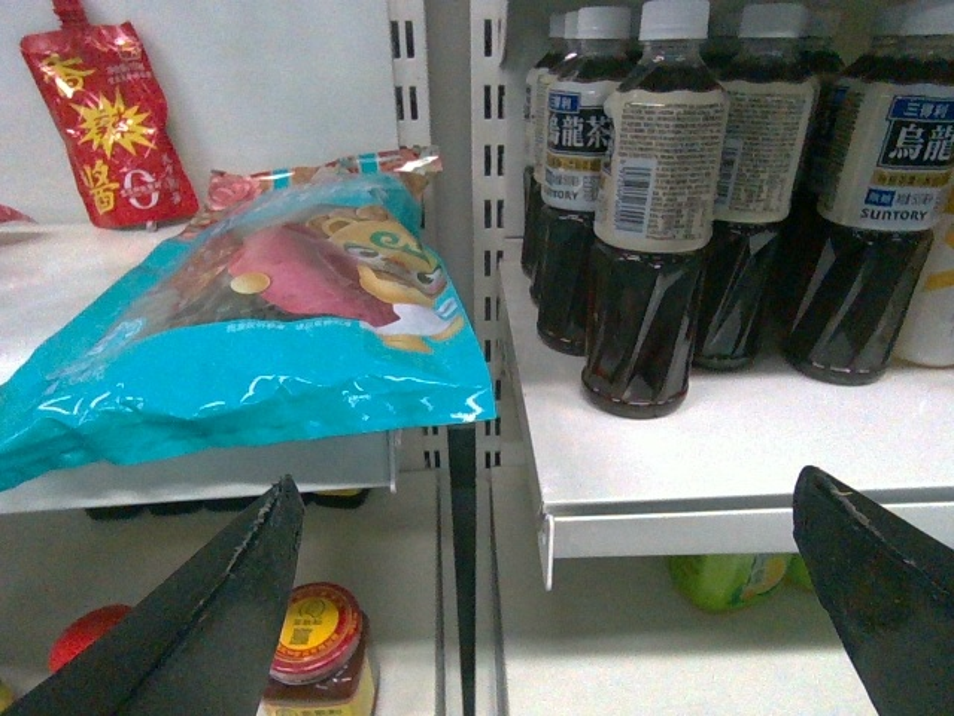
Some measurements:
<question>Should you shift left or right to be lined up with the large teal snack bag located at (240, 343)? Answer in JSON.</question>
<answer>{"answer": "left"}</answer>
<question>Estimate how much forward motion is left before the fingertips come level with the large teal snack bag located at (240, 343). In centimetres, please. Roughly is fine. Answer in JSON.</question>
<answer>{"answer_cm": 14}</answer>
